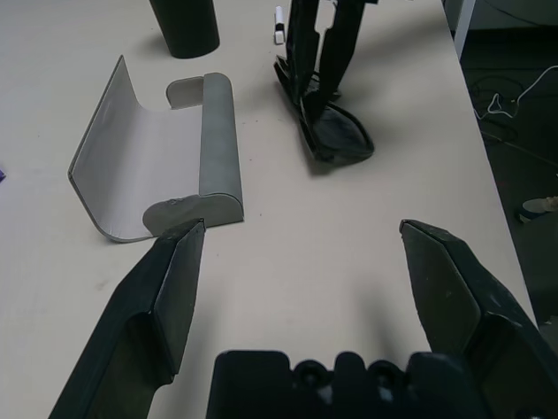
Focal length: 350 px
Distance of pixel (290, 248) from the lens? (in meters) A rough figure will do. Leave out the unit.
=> 0.19
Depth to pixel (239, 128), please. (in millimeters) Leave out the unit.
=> 270
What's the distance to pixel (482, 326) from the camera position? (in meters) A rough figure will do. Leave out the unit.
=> 0.08
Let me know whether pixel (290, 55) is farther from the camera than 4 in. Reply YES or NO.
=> YES
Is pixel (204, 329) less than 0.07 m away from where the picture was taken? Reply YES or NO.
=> NO
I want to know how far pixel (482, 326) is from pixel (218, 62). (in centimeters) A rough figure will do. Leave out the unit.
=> 36
